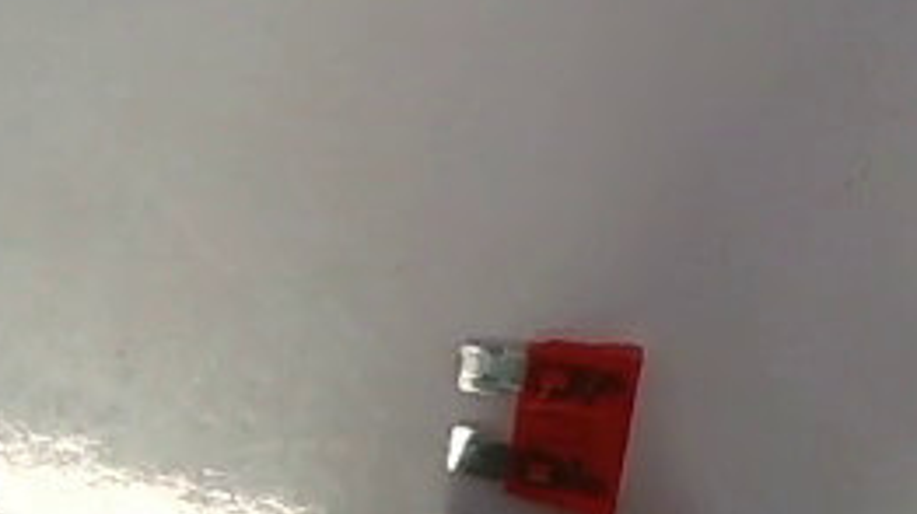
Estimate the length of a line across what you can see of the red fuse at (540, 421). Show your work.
True size ~ 1.7 cm
Opposite edges: (527, 497), (554, 342)
Size in pixels = sqrt((554 - 527)**2 + (497 - 342)**2) = 157 px
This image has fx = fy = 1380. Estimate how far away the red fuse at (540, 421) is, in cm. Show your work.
Distance = focal length * true size / size in pixels = 1380 * 1.7 / 157 = 14.9 cm
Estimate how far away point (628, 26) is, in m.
0.132
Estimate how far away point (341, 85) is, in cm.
13.3
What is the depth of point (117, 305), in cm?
14.0
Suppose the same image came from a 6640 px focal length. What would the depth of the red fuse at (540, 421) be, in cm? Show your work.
Distance = focal length * true size / size in pixels = 6640 * 1.7 / 157 = 71.9 cm
